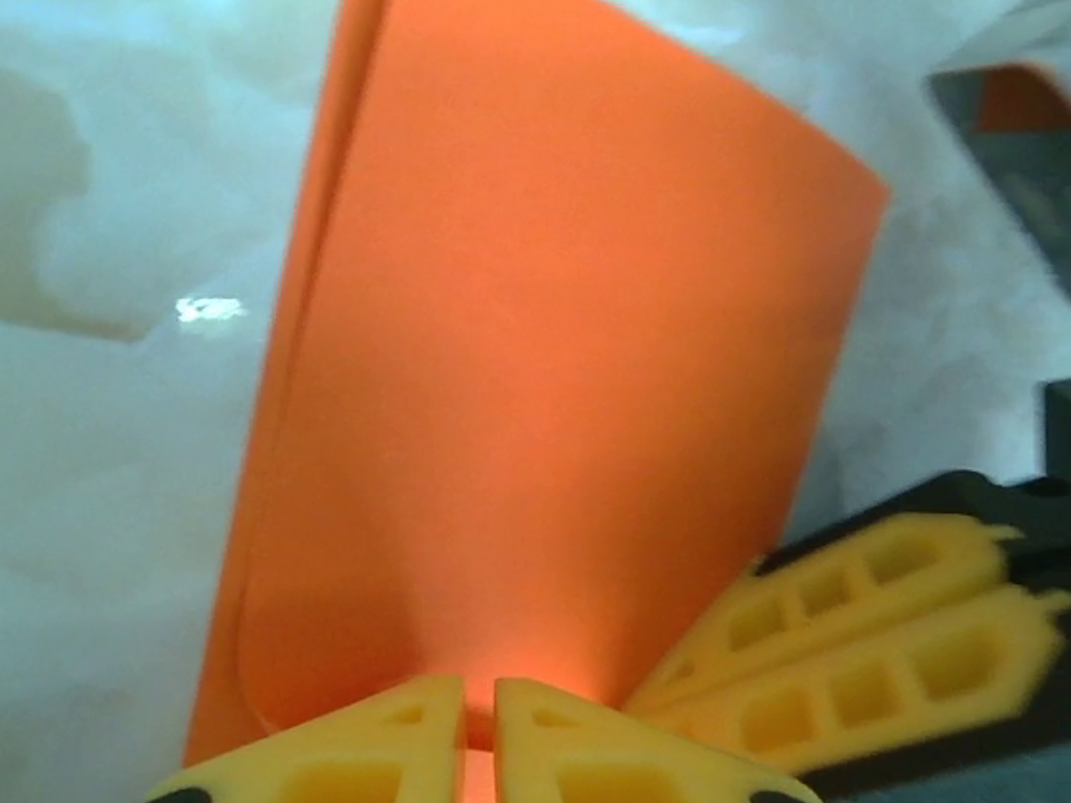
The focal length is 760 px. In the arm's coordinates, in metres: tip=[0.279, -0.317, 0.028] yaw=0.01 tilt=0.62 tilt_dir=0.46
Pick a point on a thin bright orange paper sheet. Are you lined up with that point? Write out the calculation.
Thin bright orange paper sheet: pixel (579, 257)
Going straight down, the gripper lands at: (435, 672)
Gap right in the picture ≈ 0.023 m
Gap up in the picture ≈ 0.056 m
Picture right, in the arm's axes = (cos(yaw), sin(yaw)) = (cos(0.01), sin(0.01)) = (1.000, 0.010)
Picture up, in the arm's axes = (-sin(yaw), cos(yaw)) = (-0.010, 1.000)
Move = gap right × picture right + gap up × picture up = 0.023 × (1.000, 0.010) + 0.056 × (-0.010, 1.000) = (0.022, 0.056) m
New position = tip + move = (0.279, -0.317) + (0.022, 0.056) = (0.301, -0.261) m
Length of the move = √(0.022² + 0.056²) = 0.060 m
Lined up (within 0.02 m)? 0.060 ≥ 0.02, so no
